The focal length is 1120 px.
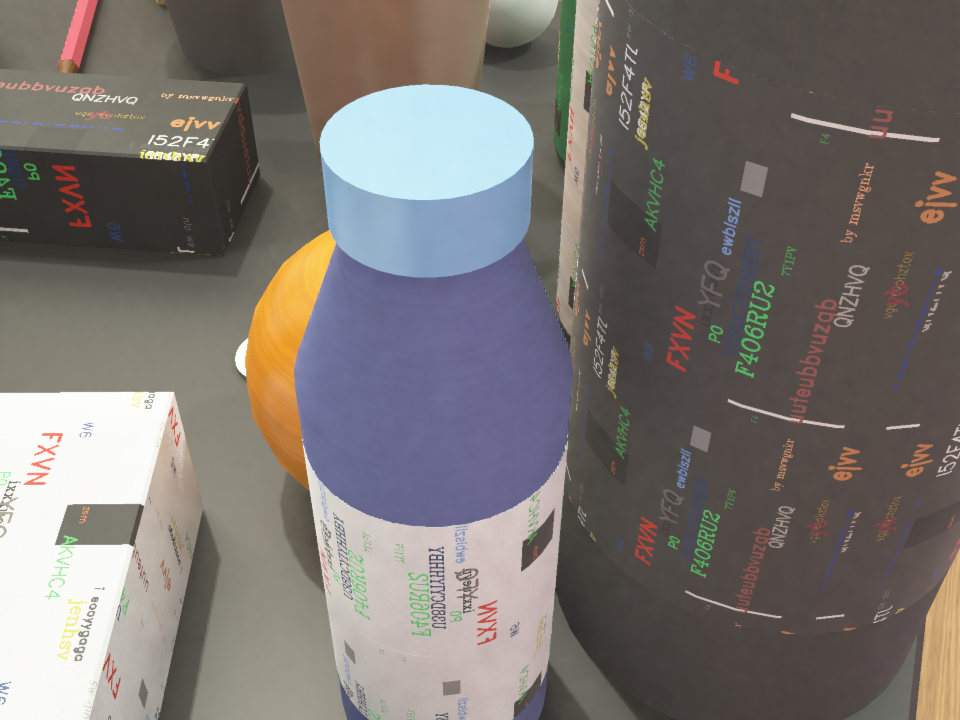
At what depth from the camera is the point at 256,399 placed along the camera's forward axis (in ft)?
0.858

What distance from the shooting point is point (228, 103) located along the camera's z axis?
0.367 meters

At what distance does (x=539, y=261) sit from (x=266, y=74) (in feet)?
0.533

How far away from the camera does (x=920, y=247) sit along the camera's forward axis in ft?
0.503

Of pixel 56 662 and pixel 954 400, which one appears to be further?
pixel 56 662

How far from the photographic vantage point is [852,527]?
195 mm

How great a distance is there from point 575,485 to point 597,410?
0.029 m

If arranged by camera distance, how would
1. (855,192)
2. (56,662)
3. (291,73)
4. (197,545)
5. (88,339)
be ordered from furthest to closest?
(291,73) → (88,339) → (197,545) → (56,662) → (855,192)

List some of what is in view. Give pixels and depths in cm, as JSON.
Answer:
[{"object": "bottle", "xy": [434, 411], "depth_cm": 16.6}]

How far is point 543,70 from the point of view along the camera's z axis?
1.511 ft

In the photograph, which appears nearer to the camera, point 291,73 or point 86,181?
point 86,181

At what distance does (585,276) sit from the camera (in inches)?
8.04

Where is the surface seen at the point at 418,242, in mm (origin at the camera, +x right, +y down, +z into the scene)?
(-8, -16, 151)

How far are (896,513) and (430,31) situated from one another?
202mm

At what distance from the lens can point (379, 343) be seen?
0.163 m

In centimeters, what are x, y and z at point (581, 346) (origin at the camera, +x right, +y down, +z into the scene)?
(1.9, -0.3, 21.4)

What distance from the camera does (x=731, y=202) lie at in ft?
0.523

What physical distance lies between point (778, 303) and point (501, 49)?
0.333m
